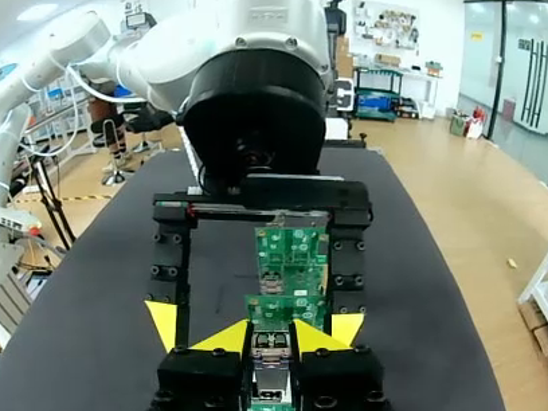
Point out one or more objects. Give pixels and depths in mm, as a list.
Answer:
- module (270,380): 108 mm
- boards (293,257): 261 mm

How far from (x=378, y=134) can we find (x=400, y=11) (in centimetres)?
207.2

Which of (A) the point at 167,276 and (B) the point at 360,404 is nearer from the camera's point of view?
(B) the point at 360,404

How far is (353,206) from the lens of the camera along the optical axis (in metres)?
0.156

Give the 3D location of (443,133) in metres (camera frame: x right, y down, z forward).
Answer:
(2.236, -0.986, 3.198)

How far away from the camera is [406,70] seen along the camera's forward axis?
3431mm

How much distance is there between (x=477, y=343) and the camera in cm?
26.2

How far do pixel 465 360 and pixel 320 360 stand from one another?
304mm

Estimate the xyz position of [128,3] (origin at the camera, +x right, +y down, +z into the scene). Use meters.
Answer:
(-2.146, -3.001, 2.963)

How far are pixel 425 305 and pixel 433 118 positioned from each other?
439.6cm

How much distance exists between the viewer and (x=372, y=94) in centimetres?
345.2

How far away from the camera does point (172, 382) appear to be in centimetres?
7.0

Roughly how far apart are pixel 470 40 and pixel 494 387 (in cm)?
483.2

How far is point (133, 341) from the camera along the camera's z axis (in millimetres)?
299

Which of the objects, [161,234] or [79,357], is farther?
[79,357]

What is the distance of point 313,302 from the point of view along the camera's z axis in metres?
0.191

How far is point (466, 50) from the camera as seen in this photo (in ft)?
10.460

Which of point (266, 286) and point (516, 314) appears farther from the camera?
point (516, 314)
